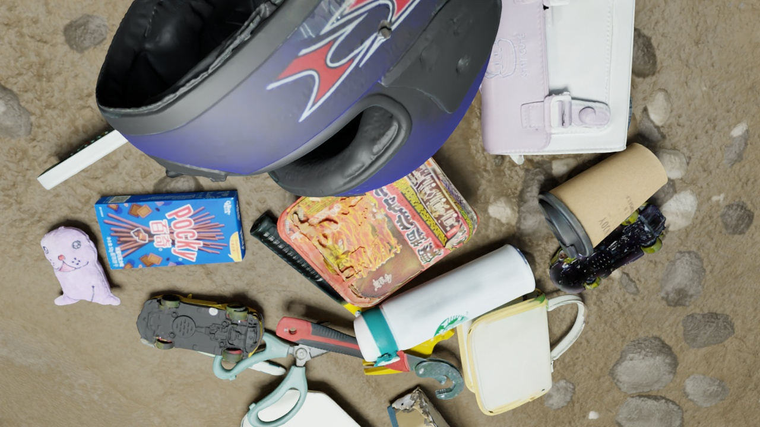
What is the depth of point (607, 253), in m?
0.673
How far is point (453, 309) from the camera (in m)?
0.631
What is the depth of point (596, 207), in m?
0.596
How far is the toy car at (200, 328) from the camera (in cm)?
68.7
